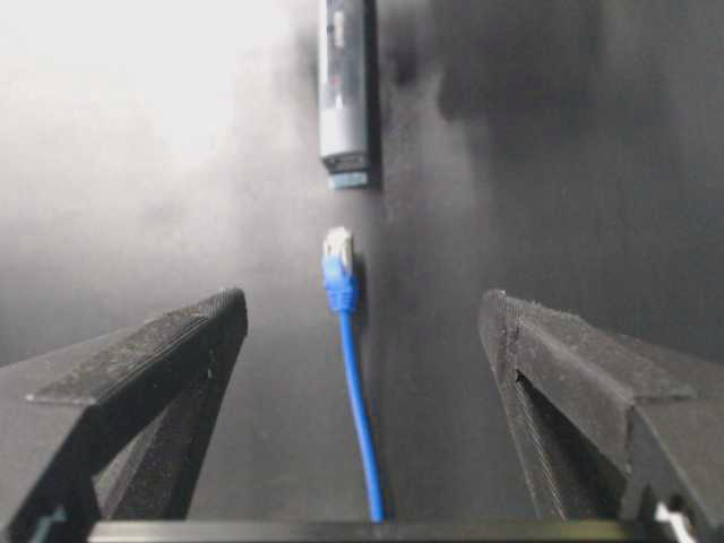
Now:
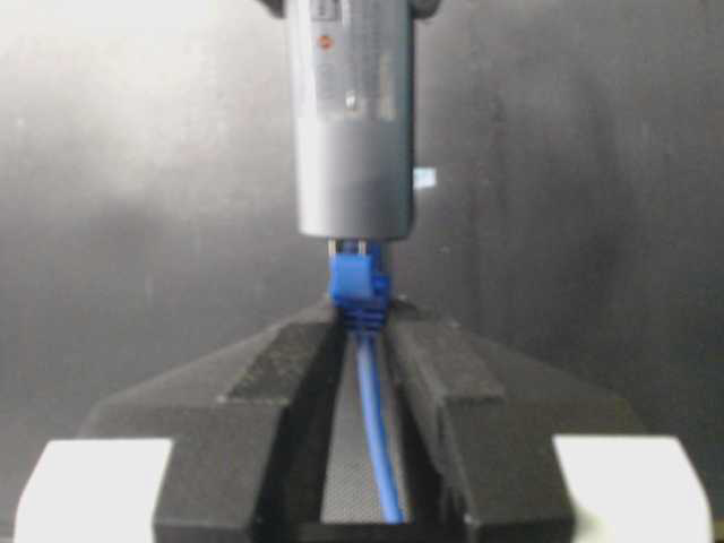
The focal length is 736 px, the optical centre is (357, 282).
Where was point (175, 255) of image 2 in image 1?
[205, 208]
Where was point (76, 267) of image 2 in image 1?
[138, 216]
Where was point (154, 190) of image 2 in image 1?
[193, 168]
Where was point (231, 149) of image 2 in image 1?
[245, 144]
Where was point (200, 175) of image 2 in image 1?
[224, 160]
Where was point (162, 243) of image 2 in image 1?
[197, 201]
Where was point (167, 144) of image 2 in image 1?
[204, 140]
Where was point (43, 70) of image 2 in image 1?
[122, 93]
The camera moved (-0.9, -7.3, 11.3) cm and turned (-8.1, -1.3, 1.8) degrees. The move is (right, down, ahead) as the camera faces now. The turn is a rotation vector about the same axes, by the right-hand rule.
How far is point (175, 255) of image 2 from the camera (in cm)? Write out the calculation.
Match in image 1: (205, 208)
Lens distortion: small
Without the rotation = (205, 208) rotated by (8.1, 1.3, -1.8) degrees = (215, 106)
Disparity in y = 106 − 255 = -149 px
Pixels from centre = 106 − 282 = -176 px
Depth = (focal length × move down − pixels from centre × move ahead) / disparity = (736 × (-7.3) − (-176) × 11.3) / (-149) = (-5372.8 − (-1988.8)) / (-149) = -3384 / (-149) = 22.7 cm
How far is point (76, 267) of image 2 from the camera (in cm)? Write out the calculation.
Match in image 1: (138, 216)
Lens distortion: small
Without the rotation = (138, 216) rotated by (8.1, 1.3, -1.8) degrees = (148, 117)
Disparity in y = 117 − 267 = -150 px
Pixels from centre = 117 − 282 = -165 px
Depth = (focal length × move down − pixels from centre × move ahead) / disparity = (736 × (-7.3) − (-165) × 11.3) / (-150) = (-5372.8 − (-1864.5)) / (-150) = -3508.3 / (-150) = 23.4 cm
